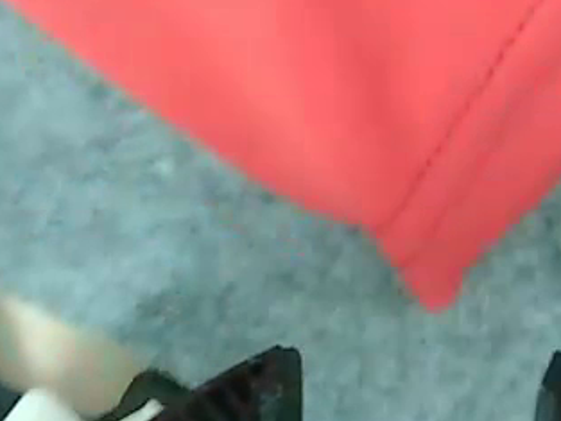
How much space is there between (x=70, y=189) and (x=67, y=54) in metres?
0.03

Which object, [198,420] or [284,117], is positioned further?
[284,117]

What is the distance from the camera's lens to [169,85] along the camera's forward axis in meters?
0.13

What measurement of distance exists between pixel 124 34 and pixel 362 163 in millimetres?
43

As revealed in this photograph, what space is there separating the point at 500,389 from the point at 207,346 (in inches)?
2.28

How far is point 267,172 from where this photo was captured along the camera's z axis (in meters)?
0.14

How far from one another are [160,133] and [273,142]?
0.066 ft

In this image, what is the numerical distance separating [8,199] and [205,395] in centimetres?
6.4

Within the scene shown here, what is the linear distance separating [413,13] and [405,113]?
0.02 meters

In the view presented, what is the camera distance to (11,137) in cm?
14.8

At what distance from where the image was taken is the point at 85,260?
0.16m

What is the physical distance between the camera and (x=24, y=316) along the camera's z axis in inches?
6.72

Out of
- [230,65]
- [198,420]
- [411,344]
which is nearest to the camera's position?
[198,420]

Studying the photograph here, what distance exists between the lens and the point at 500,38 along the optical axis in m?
0.12

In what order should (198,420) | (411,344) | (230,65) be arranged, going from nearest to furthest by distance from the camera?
1. (198,420)
2. (230,65)
3. (411,344)

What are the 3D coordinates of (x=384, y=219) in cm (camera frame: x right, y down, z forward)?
(1.8, 0.2, 13.6)

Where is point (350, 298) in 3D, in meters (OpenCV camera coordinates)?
(0.013, 0.016, 0.148)

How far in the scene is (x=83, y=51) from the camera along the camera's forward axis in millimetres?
135

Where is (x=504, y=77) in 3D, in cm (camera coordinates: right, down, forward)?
(3.4, -2.0, 11.9)

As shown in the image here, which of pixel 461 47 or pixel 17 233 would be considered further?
pixel 17 233

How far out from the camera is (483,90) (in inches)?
4.78

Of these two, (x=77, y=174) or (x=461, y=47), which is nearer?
(x=461, y=47)

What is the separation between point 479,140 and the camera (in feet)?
0.41
